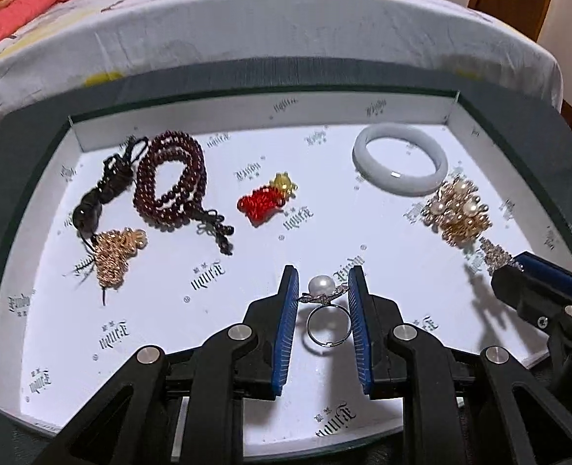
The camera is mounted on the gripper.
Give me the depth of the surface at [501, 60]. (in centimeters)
Depth: 34.4 centimeters.
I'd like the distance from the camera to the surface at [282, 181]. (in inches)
It's 6.9 inches away.
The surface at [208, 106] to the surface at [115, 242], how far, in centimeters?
Straight line: 11.3 centimeters.
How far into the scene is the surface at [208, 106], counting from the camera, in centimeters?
19.7 centimeters.
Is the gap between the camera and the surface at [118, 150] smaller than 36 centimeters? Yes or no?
yes
